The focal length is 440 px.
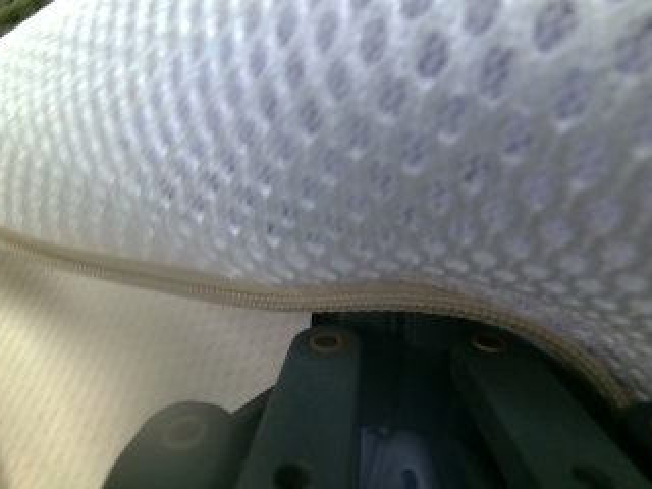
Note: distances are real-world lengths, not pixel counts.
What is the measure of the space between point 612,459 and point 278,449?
0.125 ft

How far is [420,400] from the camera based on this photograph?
0.08 m

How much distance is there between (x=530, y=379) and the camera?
63 millimetres

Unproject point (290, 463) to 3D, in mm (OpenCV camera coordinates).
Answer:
(-4, 24, 49)

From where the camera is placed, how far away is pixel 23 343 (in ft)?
0.40

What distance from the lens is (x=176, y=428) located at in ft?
0.18

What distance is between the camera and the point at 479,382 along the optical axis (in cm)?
6.3

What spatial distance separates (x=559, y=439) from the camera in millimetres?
52

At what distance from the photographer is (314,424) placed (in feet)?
0.18

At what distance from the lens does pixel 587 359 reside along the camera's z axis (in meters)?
0.07

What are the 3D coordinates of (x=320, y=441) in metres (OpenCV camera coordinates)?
(-0.001, 0.023, 0.052)

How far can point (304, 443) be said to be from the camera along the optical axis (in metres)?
0.05

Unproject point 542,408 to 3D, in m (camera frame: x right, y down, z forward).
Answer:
(0.029, 0.022, 0.057)
